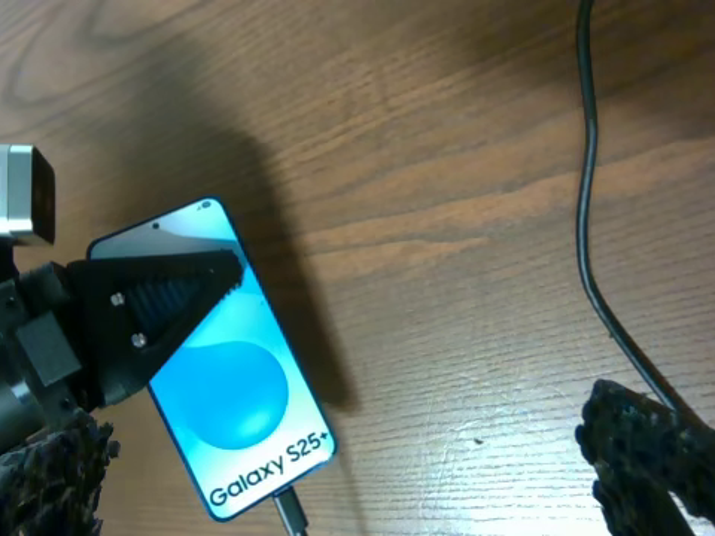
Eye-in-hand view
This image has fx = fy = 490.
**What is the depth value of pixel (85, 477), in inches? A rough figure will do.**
3in or so.

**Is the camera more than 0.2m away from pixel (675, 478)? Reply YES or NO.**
NO

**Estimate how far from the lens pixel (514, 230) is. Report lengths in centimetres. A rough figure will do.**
Estimated at 25cm.

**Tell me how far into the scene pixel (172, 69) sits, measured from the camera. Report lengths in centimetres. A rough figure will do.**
It's about 33cm away.

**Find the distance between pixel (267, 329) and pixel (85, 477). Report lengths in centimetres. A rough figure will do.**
It comes to 17cm.

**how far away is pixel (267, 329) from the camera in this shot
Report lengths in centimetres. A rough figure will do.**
The depth is 25cm.

